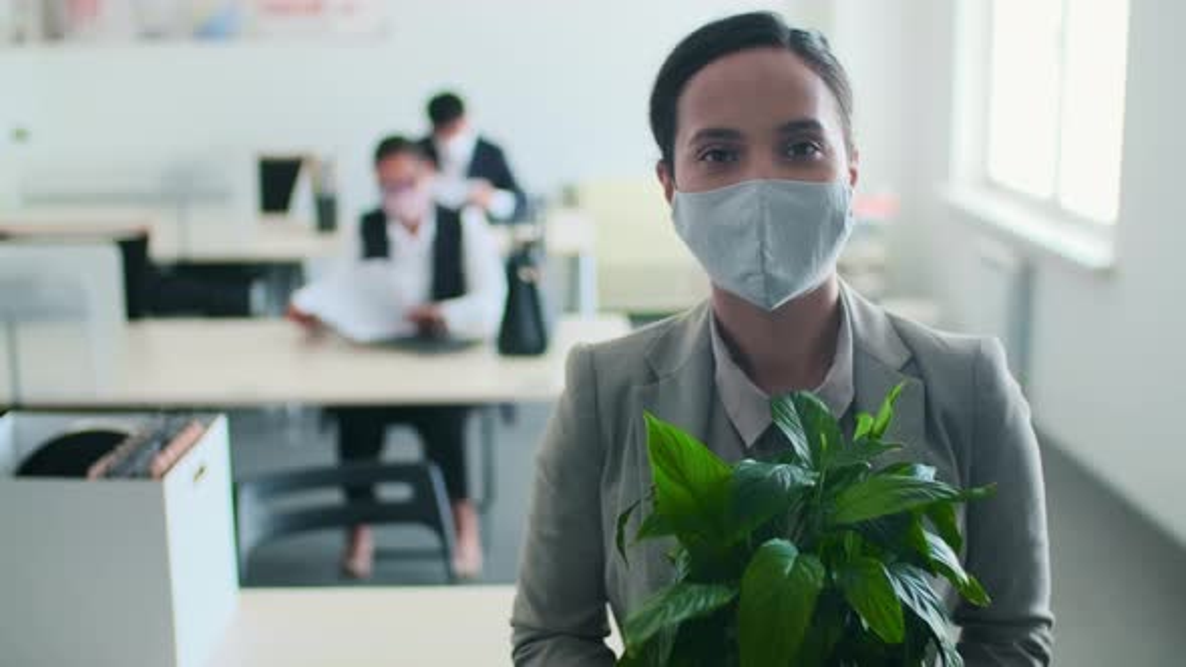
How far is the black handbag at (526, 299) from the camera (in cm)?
380.5
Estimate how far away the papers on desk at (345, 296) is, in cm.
400.8
